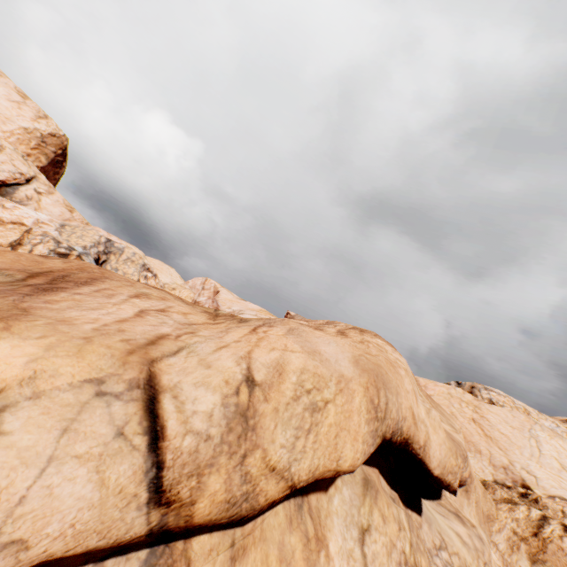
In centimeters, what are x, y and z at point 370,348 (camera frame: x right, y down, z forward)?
(218, 163, 708)

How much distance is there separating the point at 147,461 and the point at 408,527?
5419 mm

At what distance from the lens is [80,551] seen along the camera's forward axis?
9.19ft

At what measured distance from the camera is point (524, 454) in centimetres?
2250

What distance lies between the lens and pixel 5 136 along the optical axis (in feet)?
154

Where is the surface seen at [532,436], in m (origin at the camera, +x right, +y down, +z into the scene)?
(20.82, 12.76, 23.67)

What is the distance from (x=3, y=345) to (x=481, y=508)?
52.4 ft

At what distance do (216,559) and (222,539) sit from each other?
0.20 meters

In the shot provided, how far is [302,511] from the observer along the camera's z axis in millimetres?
4516

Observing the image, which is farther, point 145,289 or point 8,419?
point 145,289

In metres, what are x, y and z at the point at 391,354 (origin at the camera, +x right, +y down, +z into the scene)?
(2.86, 1.90, 7.54)

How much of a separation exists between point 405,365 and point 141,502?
21.7 ft

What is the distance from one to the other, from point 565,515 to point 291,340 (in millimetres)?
17947

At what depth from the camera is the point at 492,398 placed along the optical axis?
71688mm

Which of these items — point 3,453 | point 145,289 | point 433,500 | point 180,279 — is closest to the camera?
point 3,453

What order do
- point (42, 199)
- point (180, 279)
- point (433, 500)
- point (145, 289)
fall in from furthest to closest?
point (180, 279) > point (42, 199) > point (433, 500) > point (145, 289)

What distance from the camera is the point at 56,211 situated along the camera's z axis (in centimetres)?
3353

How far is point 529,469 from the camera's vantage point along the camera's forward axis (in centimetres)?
2091

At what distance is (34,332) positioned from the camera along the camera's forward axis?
3.44 metres

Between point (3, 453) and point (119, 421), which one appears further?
point (119, 421)

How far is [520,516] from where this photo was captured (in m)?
12.0

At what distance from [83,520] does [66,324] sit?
2307 millimetres

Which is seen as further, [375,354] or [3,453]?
[375,354]
